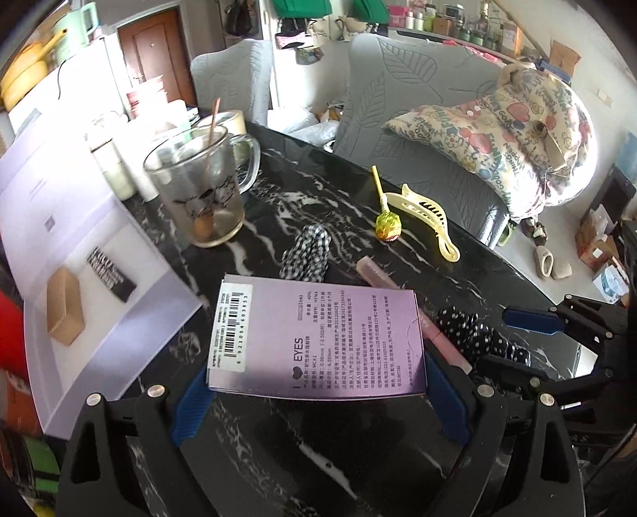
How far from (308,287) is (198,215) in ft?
0.51

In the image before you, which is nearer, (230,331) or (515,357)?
(230,331)

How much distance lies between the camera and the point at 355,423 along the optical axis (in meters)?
0.14

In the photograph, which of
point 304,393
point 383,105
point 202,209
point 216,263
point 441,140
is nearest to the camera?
point 304,393

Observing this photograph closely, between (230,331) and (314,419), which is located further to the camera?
(314,419)

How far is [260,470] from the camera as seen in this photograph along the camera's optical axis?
12.1 cm

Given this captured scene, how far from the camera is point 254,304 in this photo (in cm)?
9.7

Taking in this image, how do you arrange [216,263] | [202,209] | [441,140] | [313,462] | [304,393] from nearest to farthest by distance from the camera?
[304,393] → [313,462] → [202,209] → [216,263] → [441,140]

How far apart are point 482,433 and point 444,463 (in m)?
0.13

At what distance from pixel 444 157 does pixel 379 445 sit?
42.9 cm

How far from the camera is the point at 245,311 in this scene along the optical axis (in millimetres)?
95

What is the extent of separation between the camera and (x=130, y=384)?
0.504 feet

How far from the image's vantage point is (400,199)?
0.26m

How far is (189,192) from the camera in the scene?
183mm

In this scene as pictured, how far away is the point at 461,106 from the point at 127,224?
0.53m

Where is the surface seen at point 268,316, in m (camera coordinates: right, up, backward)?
(-0.020, -0.023, -0.096)

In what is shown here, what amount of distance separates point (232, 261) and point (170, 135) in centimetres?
30.4

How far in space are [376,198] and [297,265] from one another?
0.14m

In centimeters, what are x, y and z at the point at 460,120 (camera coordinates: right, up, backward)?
(20.6, 20.4, -27.6)

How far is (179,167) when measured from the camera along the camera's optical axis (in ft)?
0.53

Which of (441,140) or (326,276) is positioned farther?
(441,140)

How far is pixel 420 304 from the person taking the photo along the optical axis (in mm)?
198

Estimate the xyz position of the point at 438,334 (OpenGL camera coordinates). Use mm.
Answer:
(92, -57, -166)
